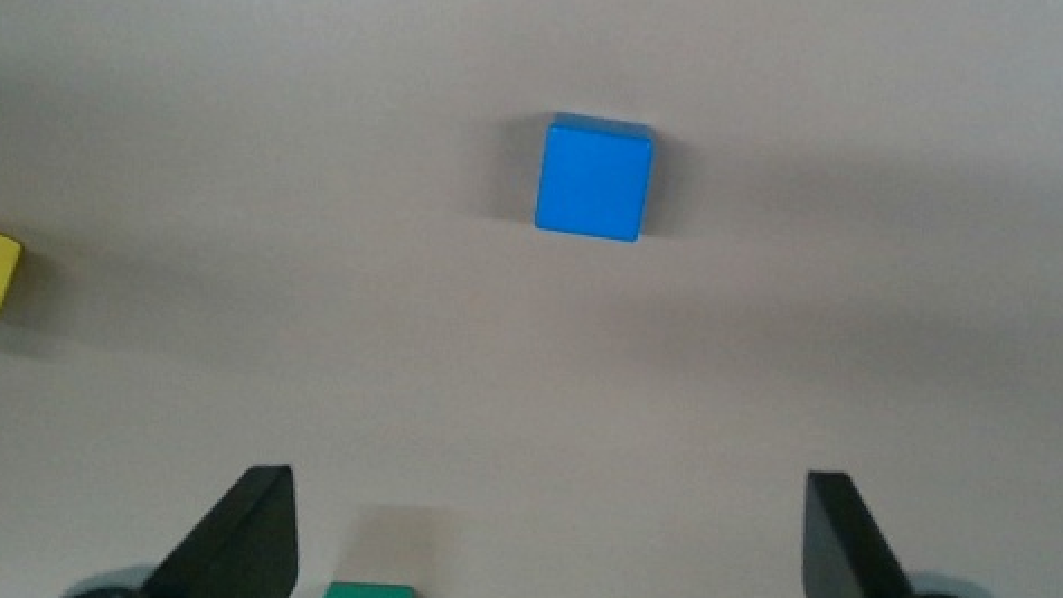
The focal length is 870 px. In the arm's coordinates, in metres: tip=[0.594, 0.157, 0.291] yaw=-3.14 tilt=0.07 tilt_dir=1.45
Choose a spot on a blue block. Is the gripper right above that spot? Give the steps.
Blue block: pixel (598, 157)
Where the gripper would land: (592, 211)
Gap right in the image ≈ 0.003 m
Gap up in the image ≈ 0.025 m
Image right, in the arm's axes = (cos(yaw), sin(yaw)) = (cos(-3.14), sin(-3.14)) = (-1.000, -0.002)
Image up, in the arm's axes = (-sin(yaw), cos(yaw)) = (0.002, -1.000)
Move = gap right * image right + gap up * image up = 0.003 * (-1.000, -0.002) + 0.025 * (0.002, -1.000) = (-0.003, -0.025) m
New position = tip + move = (0.594, 0.157) + (-0.003, -0.025) = (0.591, 0.132) m
Distance to move = sqrt((-0.003)^2 + (-0.025)^2) = 0.025 m
Lined up (within 0.02 m)? 0.025 >= 0.02, so no
